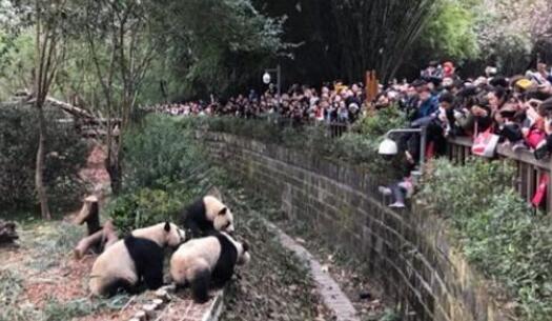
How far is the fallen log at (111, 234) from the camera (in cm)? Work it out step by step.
Edge pixels: (109, 219), (111, 245)
Real size: about 29.8 cm
Size in pixels = sqrt((111 - 109)^2 + (245 - 219)^2) = 26 px
Focal length: about 800 px
Depth = focal length * real size / size in pixels = 800 * 29.8 / 26 = 916.9 cm
